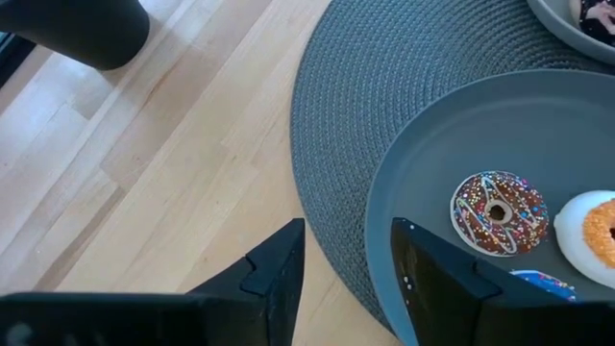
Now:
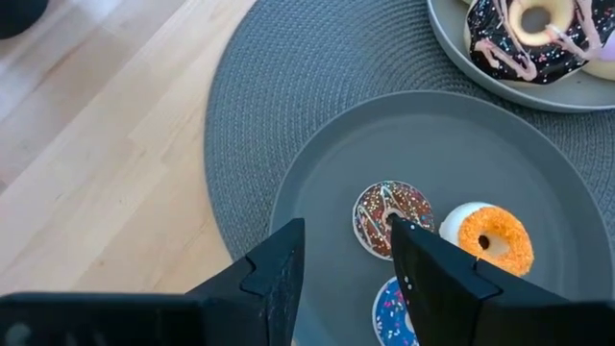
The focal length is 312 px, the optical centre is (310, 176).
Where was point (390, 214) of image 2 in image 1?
[493, 207]
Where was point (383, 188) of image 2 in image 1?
[485, 179]
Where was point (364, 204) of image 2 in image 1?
[464, 196]
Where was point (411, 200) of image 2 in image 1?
[519, 190]
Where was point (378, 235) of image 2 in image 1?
[482, 229]
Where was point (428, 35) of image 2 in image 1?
[522, 10]
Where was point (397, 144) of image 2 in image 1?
[494, 132]
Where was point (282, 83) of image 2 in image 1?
[362, 79]
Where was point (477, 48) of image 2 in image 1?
[589, 15]
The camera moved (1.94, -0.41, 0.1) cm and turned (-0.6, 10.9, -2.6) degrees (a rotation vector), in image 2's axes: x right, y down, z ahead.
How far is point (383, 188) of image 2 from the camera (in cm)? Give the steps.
Same point in image 1: (485, 179)
Lens distortion: small
Without the rotation = (485, 179) rotated by (0.6, -10.9, 2.6) degrees = (414, 182)
Shift in x = 414 - 383 = 31 px
Pixels from centre = 414 - 310 = 104 px
Depth = (focal length · move right - pixels from centre · move ahead) / shift = (312 · 1.94 - 104 · 0.1) / 31 = (605.28 - 10.4) / 31 = 594.88 / 31 = 19.2 cm
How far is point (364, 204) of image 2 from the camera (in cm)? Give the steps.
Same point in image 1: (464, 196)
Lens distortion: small
Without the rotation = (464, 196) rotated by (0.6, -10.9, 2.6) degrees = (395, 197)
Shift in x = 395 - 364 = 31 px
Pixels from centre = 395 - 310 = 85 px
Depth = (focal length · move right - pixels from centre · move ahead) / shift = (312 · 1.94 - 85 · 0.1) / 31 = (605.28 - 8.5) / 31 = 596.78 / 31 = 19.3 cm
